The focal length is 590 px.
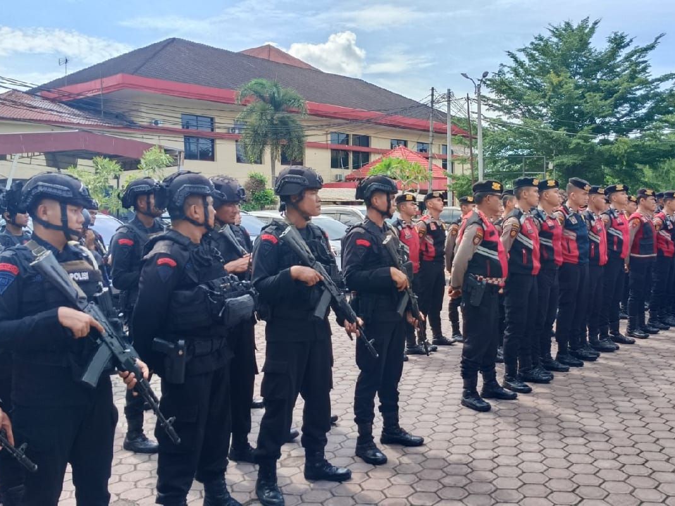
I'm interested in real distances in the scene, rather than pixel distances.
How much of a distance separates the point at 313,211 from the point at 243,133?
26850 millimetres

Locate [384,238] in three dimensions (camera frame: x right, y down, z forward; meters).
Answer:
(0.36, -0.11, 4.45)

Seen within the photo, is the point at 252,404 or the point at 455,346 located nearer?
the point at 252,404

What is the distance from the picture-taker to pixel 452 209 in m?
21.2

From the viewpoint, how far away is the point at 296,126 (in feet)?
96.5

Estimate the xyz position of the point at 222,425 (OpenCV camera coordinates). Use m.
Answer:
(-0.66, 1.00, 3.44)

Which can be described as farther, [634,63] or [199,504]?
[634,63]

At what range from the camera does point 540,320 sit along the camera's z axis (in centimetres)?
607

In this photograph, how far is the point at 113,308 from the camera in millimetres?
2963

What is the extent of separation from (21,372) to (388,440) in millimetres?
2731

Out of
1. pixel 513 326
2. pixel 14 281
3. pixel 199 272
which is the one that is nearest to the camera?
pixel 14 281

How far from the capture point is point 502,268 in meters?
5.34

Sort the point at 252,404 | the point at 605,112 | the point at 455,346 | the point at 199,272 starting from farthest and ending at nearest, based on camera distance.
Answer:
the point at 605,112
the point at 455,346
the point at 252,404
the point at 199,272

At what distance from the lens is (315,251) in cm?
391

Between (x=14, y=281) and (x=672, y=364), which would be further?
(x=672, y=364)

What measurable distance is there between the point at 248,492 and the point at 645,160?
24037mm

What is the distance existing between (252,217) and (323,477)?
8.67 meters

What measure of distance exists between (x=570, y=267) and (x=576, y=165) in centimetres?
1889

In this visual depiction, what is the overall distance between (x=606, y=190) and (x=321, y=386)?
643 centimetres

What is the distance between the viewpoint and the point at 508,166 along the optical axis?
996 inches

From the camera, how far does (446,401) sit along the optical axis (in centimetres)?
556

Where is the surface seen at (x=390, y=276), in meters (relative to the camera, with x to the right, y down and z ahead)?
(0.38, 0.17, 4.24)

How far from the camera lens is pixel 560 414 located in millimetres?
5108
